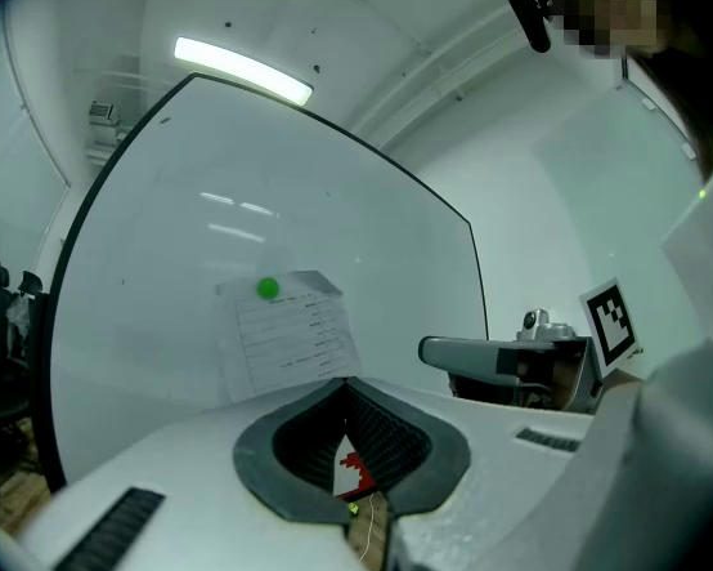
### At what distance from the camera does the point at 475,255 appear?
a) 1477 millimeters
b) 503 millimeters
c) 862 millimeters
c) 862 millimeters

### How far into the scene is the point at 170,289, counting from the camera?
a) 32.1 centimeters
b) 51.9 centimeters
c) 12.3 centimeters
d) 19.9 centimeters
d) 19.9 centimeters

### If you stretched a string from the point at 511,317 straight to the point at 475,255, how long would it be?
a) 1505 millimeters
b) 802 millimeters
b) 802 millimeters

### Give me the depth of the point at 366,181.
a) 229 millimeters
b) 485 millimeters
b) 485 millimeters

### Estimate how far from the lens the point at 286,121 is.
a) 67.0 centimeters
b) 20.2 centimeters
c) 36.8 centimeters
c) 36.8 centimeters

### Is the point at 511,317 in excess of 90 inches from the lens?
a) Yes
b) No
b) No

